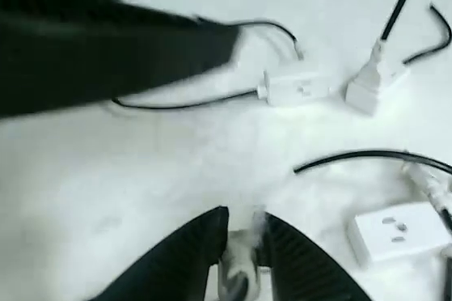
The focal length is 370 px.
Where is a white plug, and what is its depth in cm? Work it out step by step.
Location: (380, 75)
Endpoints: (358, 108), (391, 59)
Span in the image = √((391 − 358)² + (108 − 59)²) = 59 px
Actual span ≈ 4.3 cm
Distance = focal length × actual span / span in the image = 370 × 4.3 / 59 = 27.0 cm
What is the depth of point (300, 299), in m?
0.090
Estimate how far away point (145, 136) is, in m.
0.287
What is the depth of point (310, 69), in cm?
28.3
